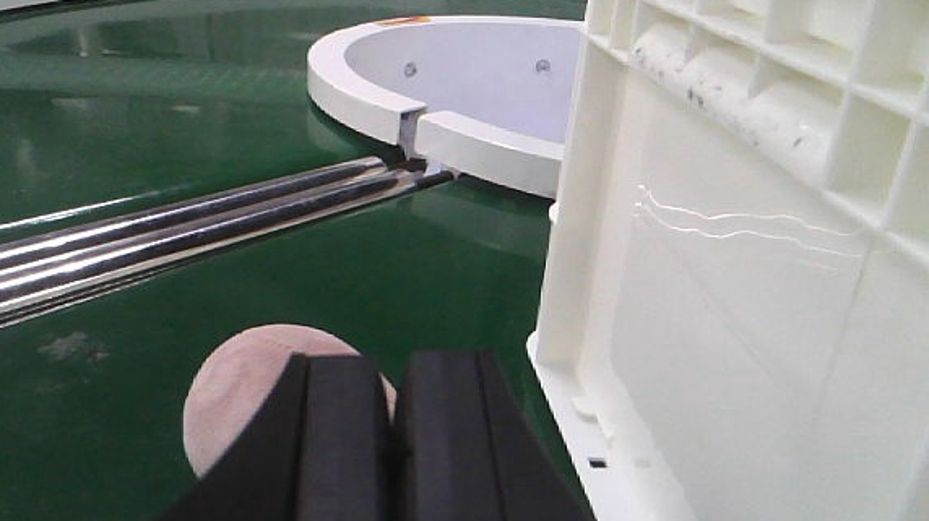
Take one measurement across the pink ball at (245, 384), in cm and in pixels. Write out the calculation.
Real span ≈ 6.6 cm
Edges: (183, 432), (317, 329)
Apparent span = √((317 − 183)² + (432 − 329)²) = 169 px
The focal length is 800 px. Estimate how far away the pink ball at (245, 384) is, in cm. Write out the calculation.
Depth = focal length × real span ÷ apparent span = 800 × 6.6 ÷ 169 = 31.2 cm
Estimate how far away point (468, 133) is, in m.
0.63
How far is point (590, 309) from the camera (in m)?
0.38
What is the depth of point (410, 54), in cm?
105.5
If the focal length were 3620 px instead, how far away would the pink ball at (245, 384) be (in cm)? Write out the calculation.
Depth = focal length × real span ÷ apparent span = 3620 × 6.6 ÷ 169 = 141.4 cm
